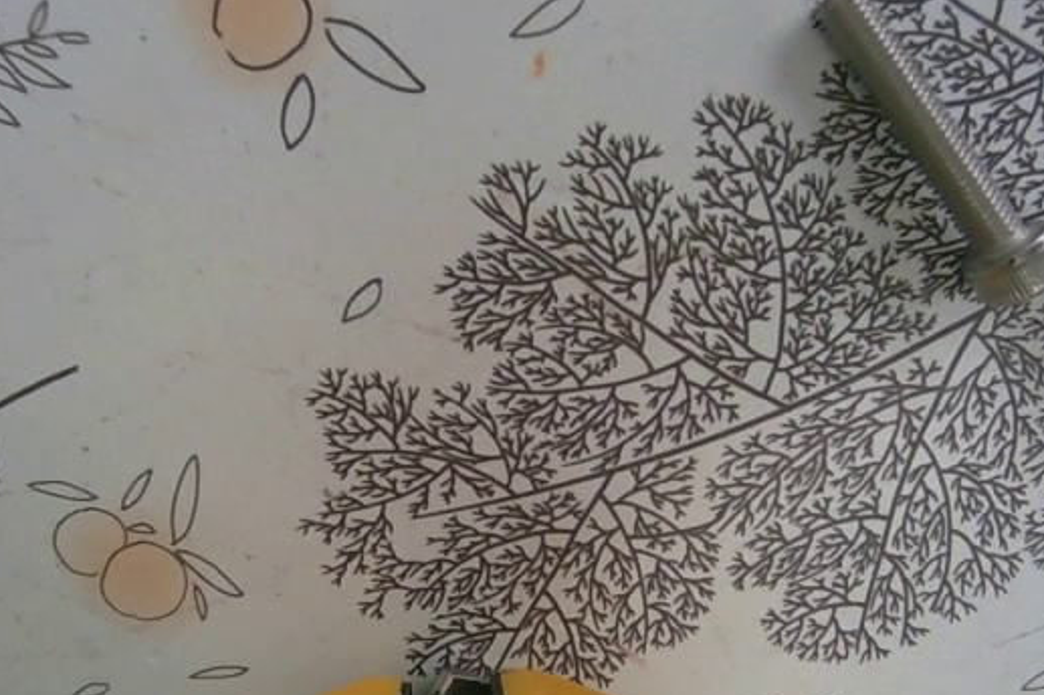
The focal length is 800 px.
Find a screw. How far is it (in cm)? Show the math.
Pixel: (1016, 259)
Endpoints: (822, 2), (1038, 291)
Apparent size = sqrt((1038 - 822)^2 + (291 - 2)^2) = 361 px
Actual size: about 3.5 cm
Depth = focal length * actual size / apparent size = 800 * 3.5 / 361 = 7.8 cm
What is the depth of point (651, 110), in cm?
7.9
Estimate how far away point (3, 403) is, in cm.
8.6
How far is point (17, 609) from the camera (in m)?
0.092
